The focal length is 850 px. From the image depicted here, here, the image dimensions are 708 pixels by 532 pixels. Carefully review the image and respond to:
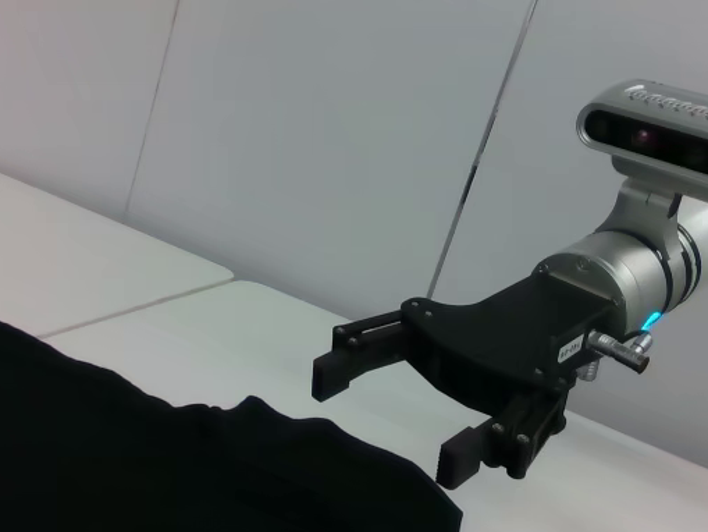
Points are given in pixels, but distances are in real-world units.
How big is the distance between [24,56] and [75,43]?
0.071 m

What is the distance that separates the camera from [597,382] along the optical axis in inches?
34.63

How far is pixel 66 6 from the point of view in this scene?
97.8 cm

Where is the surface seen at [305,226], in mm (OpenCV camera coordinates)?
(-54, -44, 944)

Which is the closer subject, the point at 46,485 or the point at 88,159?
the point at 46,485

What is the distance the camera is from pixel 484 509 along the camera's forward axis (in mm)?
596

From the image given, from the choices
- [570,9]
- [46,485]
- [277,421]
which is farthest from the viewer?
[570,9]

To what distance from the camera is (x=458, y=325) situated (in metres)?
0.406

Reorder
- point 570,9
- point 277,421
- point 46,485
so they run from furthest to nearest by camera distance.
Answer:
point 570,9
point 277,421
point 46,485

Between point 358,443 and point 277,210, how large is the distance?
15.90 inches

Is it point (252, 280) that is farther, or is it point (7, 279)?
point (252, 280)

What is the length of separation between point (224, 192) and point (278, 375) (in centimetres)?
32.4

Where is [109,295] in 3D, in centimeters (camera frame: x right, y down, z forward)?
(-22.0, 2.7, 75.4)

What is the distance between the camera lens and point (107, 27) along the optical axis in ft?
3.178

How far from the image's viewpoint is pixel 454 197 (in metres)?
0.896

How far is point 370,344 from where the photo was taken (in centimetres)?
40.6

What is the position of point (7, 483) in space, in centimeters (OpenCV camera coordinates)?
(-18.0, 11.4, 43.8)

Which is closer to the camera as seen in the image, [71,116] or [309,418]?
[309,418]

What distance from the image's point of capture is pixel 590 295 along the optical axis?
0.441 metres

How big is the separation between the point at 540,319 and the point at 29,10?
813 mm

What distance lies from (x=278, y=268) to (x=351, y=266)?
0.086 m

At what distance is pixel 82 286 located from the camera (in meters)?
0.756

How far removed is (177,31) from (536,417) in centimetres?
72.5
